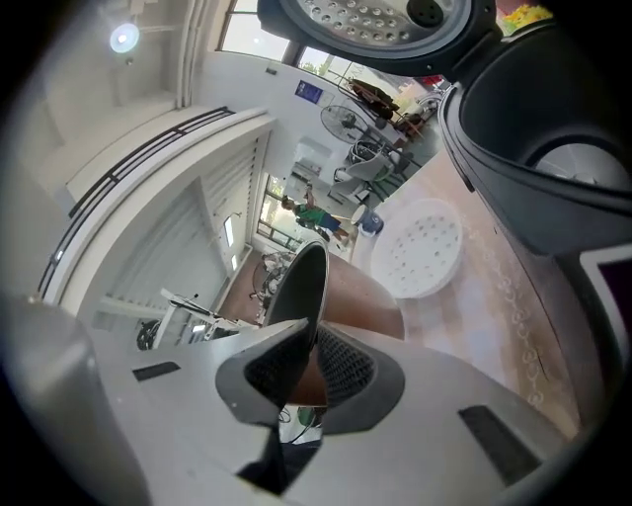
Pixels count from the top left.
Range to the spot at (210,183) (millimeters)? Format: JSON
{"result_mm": 2109}

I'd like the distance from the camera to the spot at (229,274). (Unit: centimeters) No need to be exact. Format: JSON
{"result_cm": 471}

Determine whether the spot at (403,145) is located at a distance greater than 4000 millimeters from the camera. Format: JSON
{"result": false}

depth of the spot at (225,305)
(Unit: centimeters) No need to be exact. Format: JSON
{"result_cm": 440}

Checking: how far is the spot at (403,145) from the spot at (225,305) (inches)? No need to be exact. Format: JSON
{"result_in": 247}

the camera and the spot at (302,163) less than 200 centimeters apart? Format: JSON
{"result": false}

